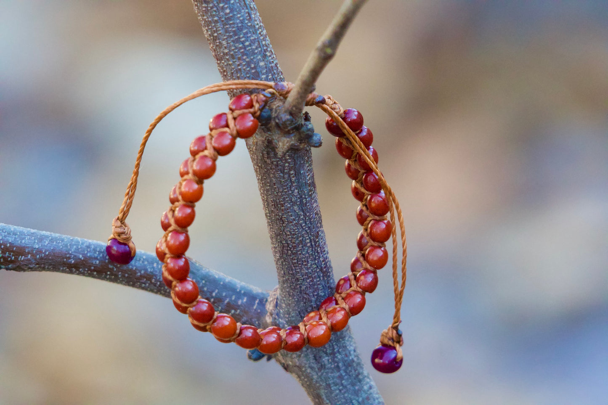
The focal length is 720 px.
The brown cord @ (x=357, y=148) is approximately 7.8 cm in width.
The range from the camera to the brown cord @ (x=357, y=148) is 19.2 cm.
